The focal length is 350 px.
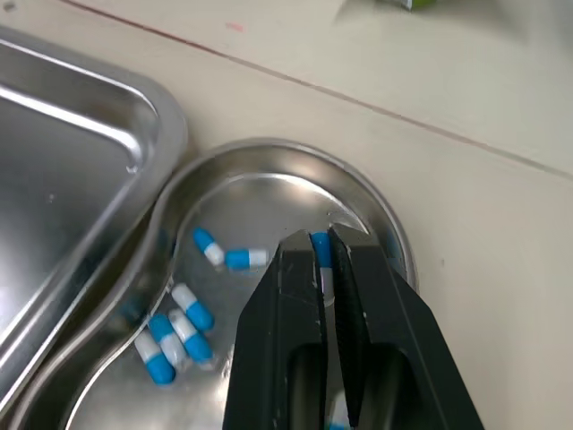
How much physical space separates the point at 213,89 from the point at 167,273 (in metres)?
0.12

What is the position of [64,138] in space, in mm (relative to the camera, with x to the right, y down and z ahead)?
(-121, -42, 187)

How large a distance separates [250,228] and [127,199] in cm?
5.5

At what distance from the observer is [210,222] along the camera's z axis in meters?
0.16

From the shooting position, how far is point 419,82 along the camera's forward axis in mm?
230

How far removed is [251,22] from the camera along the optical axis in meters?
0.25

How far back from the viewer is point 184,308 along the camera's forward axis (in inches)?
5.63

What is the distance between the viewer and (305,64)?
0.23 m

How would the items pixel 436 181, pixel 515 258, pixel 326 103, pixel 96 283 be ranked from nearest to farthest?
pixel 96 283 < pixel 515 258 < pixel 436 181 < pixel 326 103

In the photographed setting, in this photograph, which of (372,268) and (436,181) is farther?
(436,181)

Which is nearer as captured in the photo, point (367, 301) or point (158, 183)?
point (367, 301)

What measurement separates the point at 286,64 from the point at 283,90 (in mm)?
26

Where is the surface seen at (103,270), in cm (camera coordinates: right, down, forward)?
(-6.9, 2.0, 13.0)

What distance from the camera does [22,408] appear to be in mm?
108

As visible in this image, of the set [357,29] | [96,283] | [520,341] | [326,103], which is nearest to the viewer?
[96,283]

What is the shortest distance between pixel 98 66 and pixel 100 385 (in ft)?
0.51

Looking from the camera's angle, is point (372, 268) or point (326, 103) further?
point (326, 103)

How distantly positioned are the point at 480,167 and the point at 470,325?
3.69 inches

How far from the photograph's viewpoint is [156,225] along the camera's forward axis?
144mm

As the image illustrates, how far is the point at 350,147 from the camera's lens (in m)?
0.20

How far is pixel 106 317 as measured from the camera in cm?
12.6

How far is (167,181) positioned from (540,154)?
212mm

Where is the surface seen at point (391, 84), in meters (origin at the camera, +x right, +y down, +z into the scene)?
(0.068, -0.085, 0.227)
